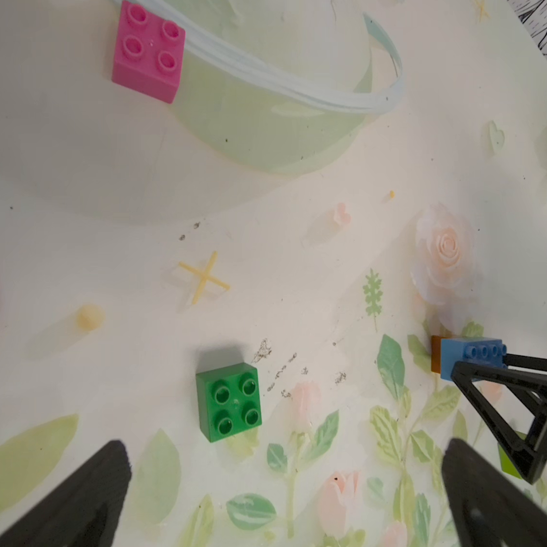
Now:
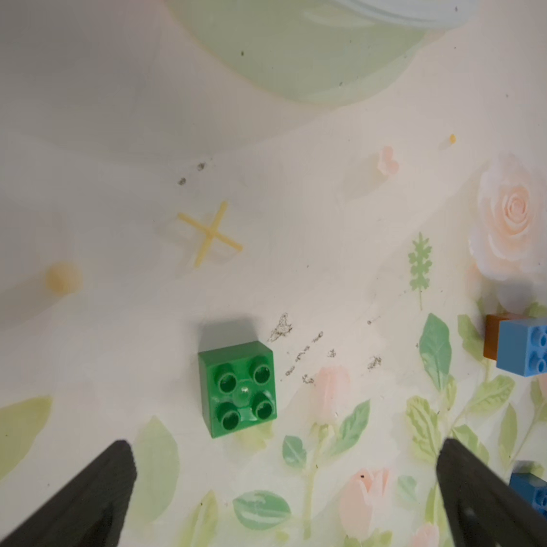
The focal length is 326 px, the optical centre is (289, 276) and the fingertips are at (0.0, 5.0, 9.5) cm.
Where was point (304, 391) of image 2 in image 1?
[283, 404]
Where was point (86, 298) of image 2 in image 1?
[107, 332]
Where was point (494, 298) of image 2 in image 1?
[436, 320]
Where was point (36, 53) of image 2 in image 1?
[73, 147]
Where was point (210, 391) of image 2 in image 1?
[208, 403]
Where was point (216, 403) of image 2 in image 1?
[213, 412]
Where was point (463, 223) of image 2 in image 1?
[406, 259]
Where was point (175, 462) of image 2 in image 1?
[178, 469]
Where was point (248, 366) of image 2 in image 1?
[238, 381]
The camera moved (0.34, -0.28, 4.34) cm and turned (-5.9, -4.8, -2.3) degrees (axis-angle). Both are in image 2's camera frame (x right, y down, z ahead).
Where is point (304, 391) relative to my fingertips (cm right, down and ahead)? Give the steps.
Same point in image 1: (283, 404)
Lens distortion: small, but non-square pixels can throw off triangulation
Estimated depth ≈ 18.4 cm
Right of the camera ≈ 0.9 cm
Down from the camera ≈ 6.1 cm
From the fingertips = (right, down, depth) − fingertips = (0.9, 6.1, 18.4) − (0.0, 5.0, 9.5) = (0.9, 1.1, 8.9) cm
Is that point where the fingertips would close? no
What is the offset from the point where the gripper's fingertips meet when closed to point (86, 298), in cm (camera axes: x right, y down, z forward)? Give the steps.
Same point in image 1: (107, 332)
Lens distortion: small
With the camera's turn undone = (107, 332) rotated by (5.9, 4.8, 2.3) degrees = (142, 290)
Disparity in x = 142 − 86 = 56 px
Pixels from centre = 142 − 289 = -147 px
Depth = (focal length × move right − pixels from centre × move ahead) / disparity = (326 × 0.34 − (-147) × 4.34) / 56 = (110.84 − (-637.98)) / 56 = 748.82 / 56 = 13.4 cm
Right of the camera = (x − centre x) × depth / focal length = (86 − 289) × 13.4 / 326 = -8.3 cm
Down from the camera = (y − centre y) × depth / focal length = (298 − 276) × 13.4 / 326 = 0.9 cm
From the fingertips = (right, down, depth) − fingertips = (-8.3, 0.9, 13.4) − (0.0, 5.0, 9.5) = (-8.3, -4.1, 3.9) cm
Is that point where the fingertips would close? no
